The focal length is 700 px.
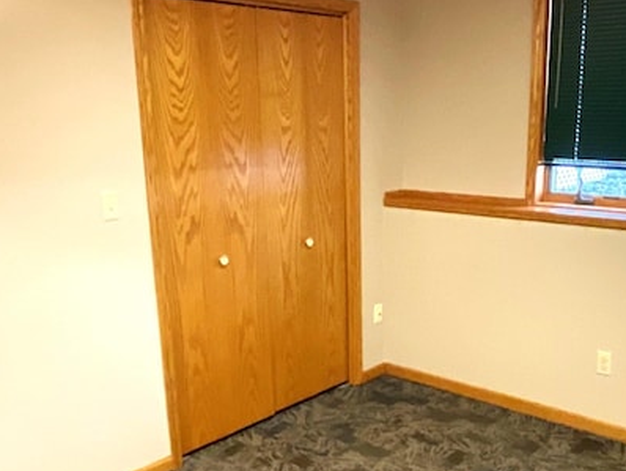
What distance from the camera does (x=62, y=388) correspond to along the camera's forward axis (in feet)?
8.52

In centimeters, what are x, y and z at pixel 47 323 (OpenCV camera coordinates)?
(-93, 32, 253)

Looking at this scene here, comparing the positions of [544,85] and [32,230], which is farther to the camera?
[544,85]

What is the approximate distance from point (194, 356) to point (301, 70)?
1391 millimetres

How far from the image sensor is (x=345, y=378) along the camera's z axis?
12.5ft

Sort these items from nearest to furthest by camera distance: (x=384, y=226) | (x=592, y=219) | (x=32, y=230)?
(x=32, y=230) < (x=592, y=219) < (x=384, y=226)

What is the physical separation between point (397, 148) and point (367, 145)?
0.77 ft

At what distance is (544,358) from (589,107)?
1.18 metres

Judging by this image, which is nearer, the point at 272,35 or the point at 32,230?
the point at 32,230

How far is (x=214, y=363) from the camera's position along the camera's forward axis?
10.3 ft

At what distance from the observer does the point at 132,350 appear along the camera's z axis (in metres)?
2.80

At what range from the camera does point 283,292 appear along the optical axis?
11.2 ft

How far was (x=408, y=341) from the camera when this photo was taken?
3.82m

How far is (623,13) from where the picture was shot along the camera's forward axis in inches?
117

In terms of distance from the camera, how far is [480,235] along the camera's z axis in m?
3.42

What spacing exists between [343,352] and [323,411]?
1.34 feet

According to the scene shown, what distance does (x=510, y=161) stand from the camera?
133 inches

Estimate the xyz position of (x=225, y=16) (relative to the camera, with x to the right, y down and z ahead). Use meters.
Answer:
(-0.35, -0.89, 2.97)

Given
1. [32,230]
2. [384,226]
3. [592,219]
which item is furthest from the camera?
[384,226]

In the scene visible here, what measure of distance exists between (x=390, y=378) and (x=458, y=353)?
1.54 feet

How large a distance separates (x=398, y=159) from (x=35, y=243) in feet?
6.56

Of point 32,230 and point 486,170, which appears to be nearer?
point 32,230

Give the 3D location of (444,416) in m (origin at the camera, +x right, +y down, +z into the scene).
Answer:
(0.65, 0.89, 3.34)
